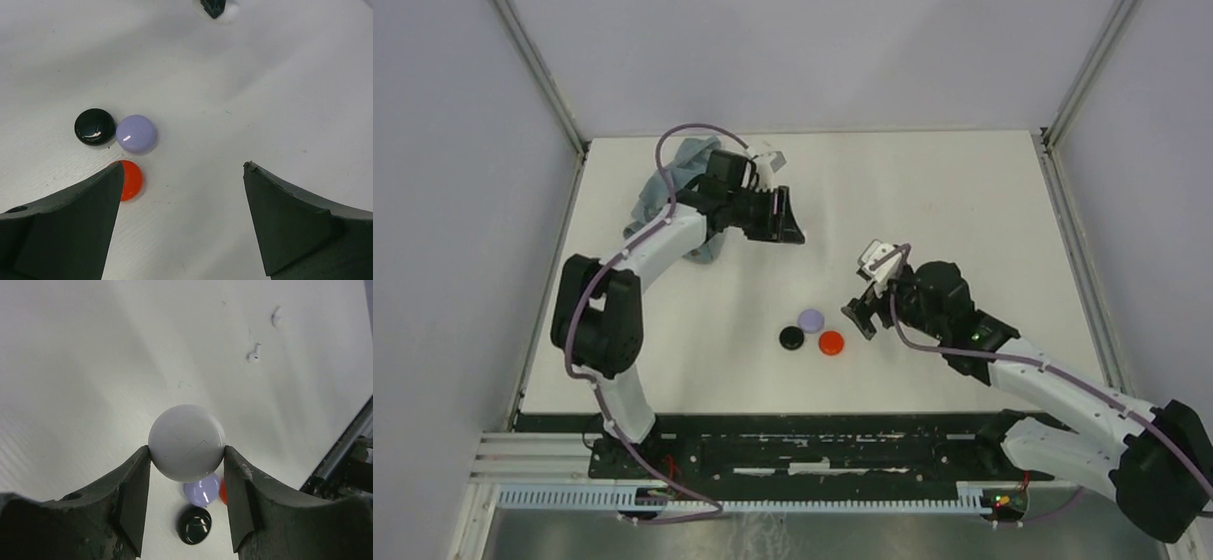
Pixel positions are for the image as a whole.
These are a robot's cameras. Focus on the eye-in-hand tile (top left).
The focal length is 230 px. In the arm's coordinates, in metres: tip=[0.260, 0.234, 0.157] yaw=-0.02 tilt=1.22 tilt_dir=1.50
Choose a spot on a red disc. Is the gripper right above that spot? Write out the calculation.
Red disc: at (131, 180)
Where the gripper would land: (166, 191)
Gap right in the image ≈ -0.043 m
Gap up in the image ≈ 0.010 m
Image right, in the arm's axes = (cos(yaw), sin(yaw)) = (cos(-0.02), sin(-0.02)) = (1.000, -0.020)
Image up, in the arm's axes = (-sin(yaw), cos(yaw)) = (0.020, 1.000)
Move = gap right × image right + gap up × image up = -0.043 × (1.000, -0.020) + 0.010 × (0.020, 1.000) = (-0.043, 0.011) m
Target = tip + move = (0.260, 0.234) + (-0.043, 0.011) = (0.217, 0.245) m
Length of the move = √((-0.043)² + 0.011²) = 0.044 m
Lined up (within 0.02 m)? 0.044 ≥ 0.02, so no
